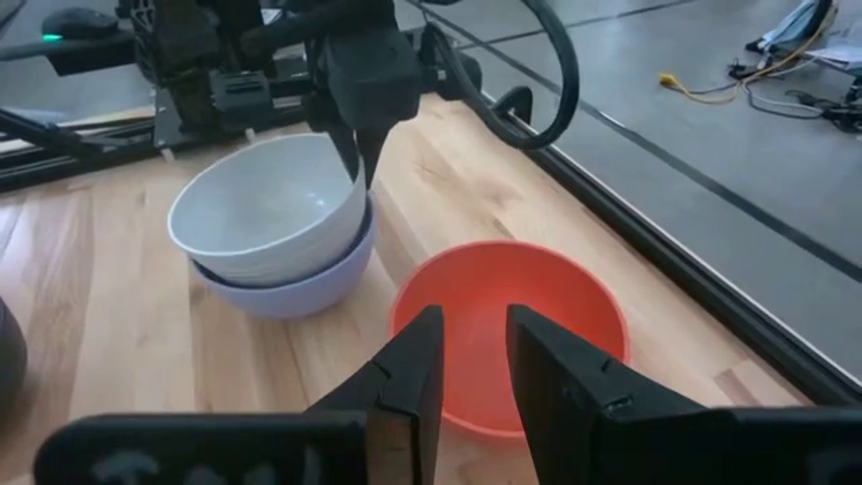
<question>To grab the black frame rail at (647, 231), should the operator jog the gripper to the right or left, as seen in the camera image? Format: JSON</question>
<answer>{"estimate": "right"}</answer>
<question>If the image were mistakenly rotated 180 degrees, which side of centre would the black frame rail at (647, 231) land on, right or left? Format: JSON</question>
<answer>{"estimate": "left"}</answer>
